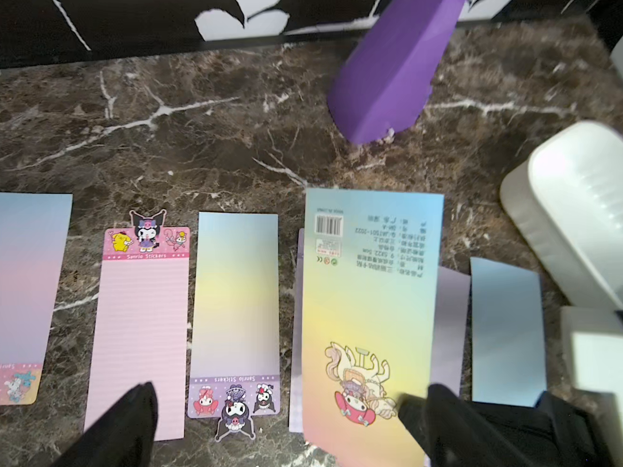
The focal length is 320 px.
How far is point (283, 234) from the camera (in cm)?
39.1
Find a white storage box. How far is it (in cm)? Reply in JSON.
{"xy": [603, 224], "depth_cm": 45.1}
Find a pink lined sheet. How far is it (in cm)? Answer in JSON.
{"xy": [140, 336], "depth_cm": 33.9}
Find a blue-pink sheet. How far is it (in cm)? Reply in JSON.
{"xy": [6, 286], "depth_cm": 33.8}
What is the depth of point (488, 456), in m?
0.07
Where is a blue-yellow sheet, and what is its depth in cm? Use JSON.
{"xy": [237, 297], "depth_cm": 36.3}
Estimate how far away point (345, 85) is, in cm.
40.0
